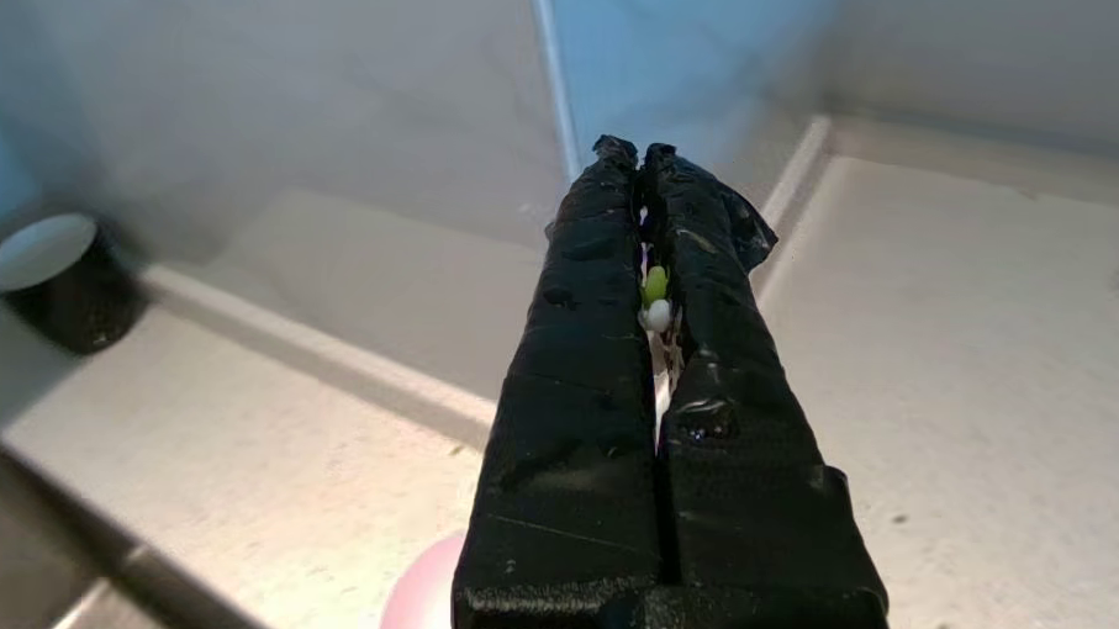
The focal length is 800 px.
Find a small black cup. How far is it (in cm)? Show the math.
Location: (53, 273)
Opposite edges: (18, 230), (123, 335)
Size in pixels = √((123 - 18)² + (335 - 230)²) = 148 px
Physical size ≈ 11.9 cm
Distance = focal length · physical size / size in pixels = 800 · 11.9 / 148 = 64.3 cm
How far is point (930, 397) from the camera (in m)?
0.53
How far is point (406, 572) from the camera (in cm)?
49.2
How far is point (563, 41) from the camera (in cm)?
32.1
